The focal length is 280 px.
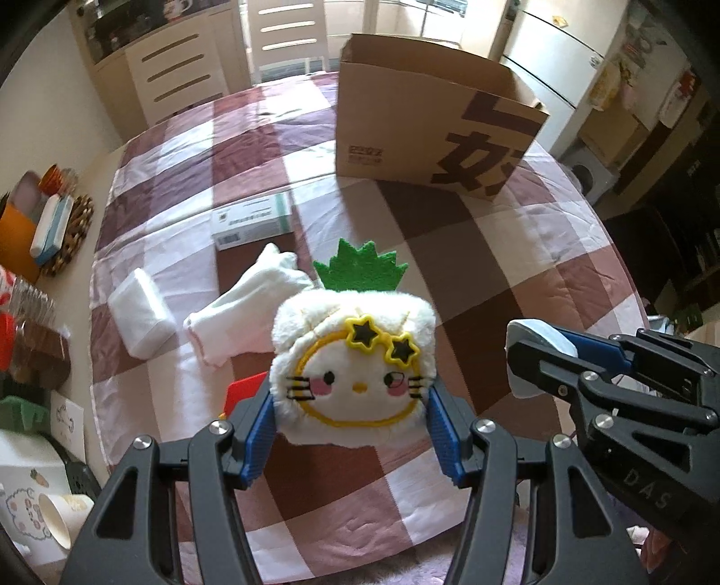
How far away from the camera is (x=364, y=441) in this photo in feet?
0.317

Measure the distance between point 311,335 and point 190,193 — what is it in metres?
0.353

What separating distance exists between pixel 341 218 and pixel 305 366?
252 millimetres

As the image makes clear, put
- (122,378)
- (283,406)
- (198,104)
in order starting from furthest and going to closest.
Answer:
(198,104) > (122,378) > (283,406)

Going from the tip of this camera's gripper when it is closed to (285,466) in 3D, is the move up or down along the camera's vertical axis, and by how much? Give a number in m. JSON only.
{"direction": "down", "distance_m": 0.117}

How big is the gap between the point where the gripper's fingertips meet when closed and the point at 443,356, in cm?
16.4

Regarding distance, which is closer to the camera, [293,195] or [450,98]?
[450,98]

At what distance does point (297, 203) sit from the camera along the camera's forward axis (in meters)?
0.320

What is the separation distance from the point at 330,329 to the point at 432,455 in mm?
209

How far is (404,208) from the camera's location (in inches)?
12.84

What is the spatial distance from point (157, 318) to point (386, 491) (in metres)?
0.276

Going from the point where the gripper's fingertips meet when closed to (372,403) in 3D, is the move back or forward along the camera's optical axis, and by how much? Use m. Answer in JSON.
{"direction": "back", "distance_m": 0.036}

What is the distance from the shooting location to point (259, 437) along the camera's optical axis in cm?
7.8

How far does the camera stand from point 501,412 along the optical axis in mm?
246

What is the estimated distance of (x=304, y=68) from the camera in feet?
3.811

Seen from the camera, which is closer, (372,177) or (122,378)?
(122,378)

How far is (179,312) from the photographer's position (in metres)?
0.263

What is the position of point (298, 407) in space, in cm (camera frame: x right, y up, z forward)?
(-2.0, -3.8, 9.4)

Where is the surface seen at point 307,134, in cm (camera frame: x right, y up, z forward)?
(-7.2, 26.1, 37.1)

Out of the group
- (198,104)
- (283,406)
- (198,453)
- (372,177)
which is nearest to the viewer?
(198,453)

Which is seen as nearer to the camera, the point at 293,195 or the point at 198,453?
the point at 198,453

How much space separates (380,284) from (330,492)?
210 mm

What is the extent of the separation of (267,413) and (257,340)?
0.517ft

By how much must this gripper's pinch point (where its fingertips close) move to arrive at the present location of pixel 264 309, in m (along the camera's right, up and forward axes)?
(-0.077, 0.028, 0.104)

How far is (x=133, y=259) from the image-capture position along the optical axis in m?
0.282

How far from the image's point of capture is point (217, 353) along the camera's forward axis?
0.226m

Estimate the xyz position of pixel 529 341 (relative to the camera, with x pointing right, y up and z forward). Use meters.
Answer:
(0.085, -0.019, 0.113)
